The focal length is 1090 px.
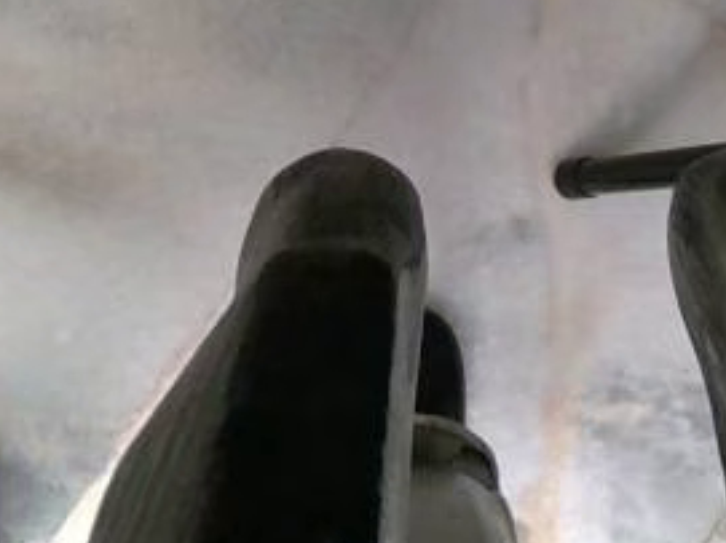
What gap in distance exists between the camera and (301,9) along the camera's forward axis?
0.64m

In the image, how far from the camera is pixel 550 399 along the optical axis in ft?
2.14

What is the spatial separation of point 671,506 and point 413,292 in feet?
2.00

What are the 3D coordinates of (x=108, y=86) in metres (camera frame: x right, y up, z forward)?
(-0.149, 0.109, 0.643)

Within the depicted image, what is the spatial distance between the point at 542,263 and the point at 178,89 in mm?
239

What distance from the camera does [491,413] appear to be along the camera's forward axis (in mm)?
655

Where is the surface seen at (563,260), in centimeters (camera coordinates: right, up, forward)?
(12.0, 0.7, 64.5)

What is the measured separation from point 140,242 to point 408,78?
0.602ft

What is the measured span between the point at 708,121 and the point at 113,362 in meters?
0.38

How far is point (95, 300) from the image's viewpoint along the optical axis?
0.65m

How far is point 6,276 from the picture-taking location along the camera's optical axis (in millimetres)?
656

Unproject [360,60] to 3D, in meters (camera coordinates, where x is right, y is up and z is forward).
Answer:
(-0.002, 0.126, 0.637)

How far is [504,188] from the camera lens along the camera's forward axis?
2.105 feet

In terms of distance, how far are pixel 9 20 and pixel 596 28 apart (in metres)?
0.35

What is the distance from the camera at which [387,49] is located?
636 millimetres

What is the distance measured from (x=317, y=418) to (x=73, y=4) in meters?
0.62

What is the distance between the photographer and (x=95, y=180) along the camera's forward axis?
649mm

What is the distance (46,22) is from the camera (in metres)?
0.64
